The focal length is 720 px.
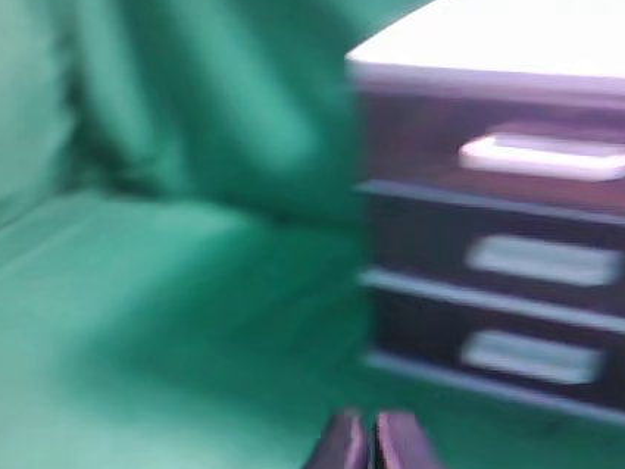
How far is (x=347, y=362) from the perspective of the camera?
693 millimetres

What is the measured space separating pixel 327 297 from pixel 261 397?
163 millimetres

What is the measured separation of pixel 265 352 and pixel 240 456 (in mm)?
138

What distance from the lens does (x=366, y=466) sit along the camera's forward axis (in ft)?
0.327

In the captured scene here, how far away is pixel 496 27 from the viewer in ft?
1.915

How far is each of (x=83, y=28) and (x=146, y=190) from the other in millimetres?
222

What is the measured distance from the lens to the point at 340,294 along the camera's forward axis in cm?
79.3

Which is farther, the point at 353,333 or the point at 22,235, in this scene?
the point at 22,235

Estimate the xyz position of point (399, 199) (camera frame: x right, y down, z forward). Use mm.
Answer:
(71, -29, 586)

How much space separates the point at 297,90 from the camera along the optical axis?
858 mm

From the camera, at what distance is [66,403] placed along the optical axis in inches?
27.18

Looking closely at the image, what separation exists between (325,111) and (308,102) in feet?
0.081

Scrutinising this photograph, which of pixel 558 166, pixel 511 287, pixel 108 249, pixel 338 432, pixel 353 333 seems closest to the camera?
pixel 338 432

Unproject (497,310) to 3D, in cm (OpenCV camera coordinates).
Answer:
(15.6, 6.4, 59.6)

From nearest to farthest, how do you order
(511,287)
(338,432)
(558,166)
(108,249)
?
1. (338,432)
2. (558,166)
3. (511,287)
4. (108,249)

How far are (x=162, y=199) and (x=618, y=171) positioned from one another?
68.9 cm

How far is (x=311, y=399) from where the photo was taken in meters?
0.653

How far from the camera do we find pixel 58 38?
0.942m

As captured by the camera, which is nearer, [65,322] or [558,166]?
[558,166]

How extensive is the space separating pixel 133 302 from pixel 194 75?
0.287 meters

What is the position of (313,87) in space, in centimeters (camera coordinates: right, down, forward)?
(0.2, -17.1, 84.4)

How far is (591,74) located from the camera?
1.509 ft
